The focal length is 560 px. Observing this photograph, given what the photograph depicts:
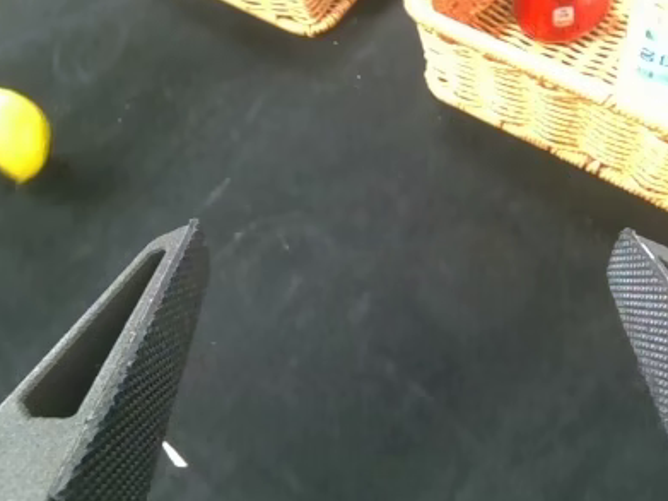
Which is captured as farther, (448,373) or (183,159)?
(183,159)

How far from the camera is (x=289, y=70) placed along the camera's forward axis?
40.6 centimetres

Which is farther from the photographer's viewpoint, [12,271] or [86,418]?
[12,271]

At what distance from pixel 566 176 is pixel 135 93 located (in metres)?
0.330

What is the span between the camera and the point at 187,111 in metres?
0.422

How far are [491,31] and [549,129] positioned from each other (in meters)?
0.096

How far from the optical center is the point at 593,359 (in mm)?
261

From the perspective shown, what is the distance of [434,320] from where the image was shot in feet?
0.970

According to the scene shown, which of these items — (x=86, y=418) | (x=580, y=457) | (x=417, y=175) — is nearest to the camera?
(x=86, y=418)

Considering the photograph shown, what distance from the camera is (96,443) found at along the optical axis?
7.8cm

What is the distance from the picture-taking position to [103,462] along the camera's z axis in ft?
0.260

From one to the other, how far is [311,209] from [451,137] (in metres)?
0.097

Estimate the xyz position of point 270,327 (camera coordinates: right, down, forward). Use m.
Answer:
(-0.036, 0.045, 0.327)

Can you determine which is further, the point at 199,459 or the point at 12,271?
the point at 12,271

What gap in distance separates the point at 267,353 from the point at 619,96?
0.223 meters

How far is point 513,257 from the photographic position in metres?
0.296

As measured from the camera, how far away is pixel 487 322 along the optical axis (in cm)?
28.6

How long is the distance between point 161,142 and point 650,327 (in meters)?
0.372

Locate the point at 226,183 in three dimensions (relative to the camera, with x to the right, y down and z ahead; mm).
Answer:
(-72, -45, 382)

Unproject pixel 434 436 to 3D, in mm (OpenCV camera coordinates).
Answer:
(50, 93, 270)

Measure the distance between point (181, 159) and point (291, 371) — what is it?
18.3 centimetres

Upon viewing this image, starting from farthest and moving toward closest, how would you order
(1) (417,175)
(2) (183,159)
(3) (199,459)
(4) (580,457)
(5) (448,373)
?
(2) (183,159)
(1) (417,175)
(3) (199,459)
(5) (448,373)
(4) (580,457)

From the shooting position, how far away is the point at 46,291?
1.298 ft
